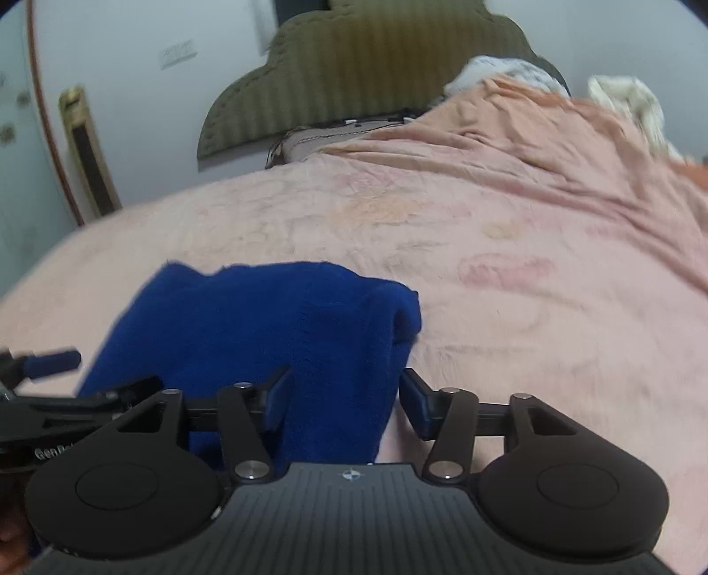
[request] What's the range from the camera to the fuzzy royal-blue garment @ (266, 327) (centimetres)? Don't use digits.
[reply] nineteen centimetres
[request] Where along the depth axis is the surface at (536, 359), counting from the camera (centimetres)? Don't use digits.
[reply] seventeen centimetres
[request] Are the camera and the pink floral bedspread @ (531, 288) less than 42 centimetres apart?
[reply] yes
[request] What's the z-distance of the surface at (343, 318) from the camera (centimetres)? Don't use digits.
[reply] eighteen centimetres
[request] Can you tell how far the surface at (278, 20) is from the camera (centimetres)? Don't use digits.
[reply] one hundred five centimetres
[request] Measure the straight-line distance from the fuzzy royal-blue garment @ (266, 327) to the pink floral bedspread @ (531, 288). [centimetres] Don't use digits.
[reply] nineteen centimetres
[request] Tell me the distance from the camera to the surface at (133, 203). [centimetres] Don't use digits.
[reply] one hundred twenty-eight centimetres
